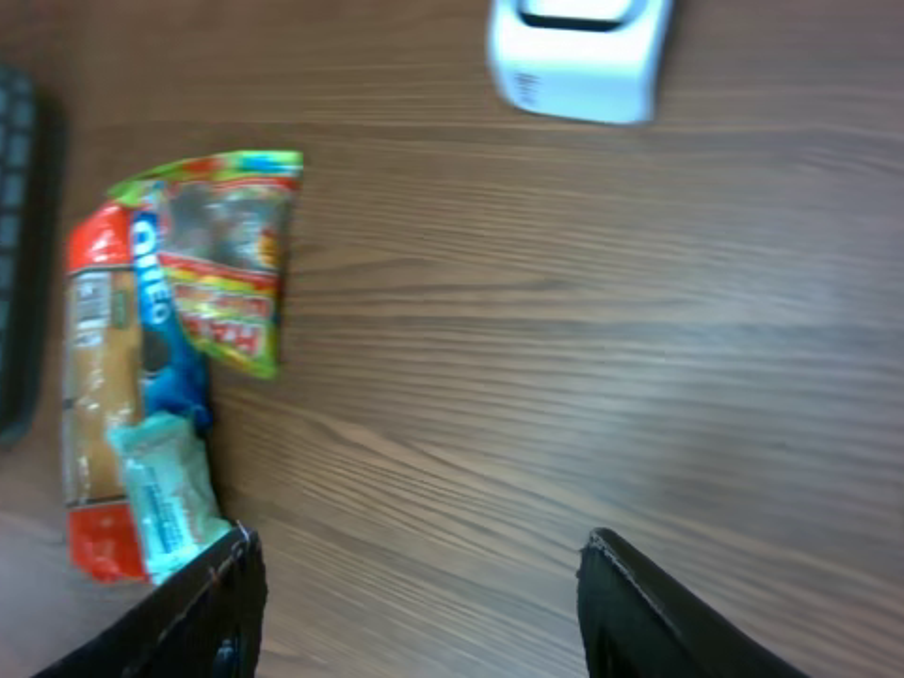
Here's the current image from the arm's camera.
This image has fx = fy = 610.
After the white barcode scanner and the teal packet at 157,445 trade places, the white barcode scanner ends up on which side of where it started in the image, right or left?
Left.
Does nudging the white barcode scanner on its left side, as the camera sees it, move it farther or closer, relative to the blue Oreo pack?
Farther.
If one arm comes in from the left edge of the photo and another from the right, which arm is farther from the teal packet at 157,445, right or left?
Right.
Cutting the print down the middle and keeping only the left piece, would you still have most of the blue Oreo pack?
Yes.
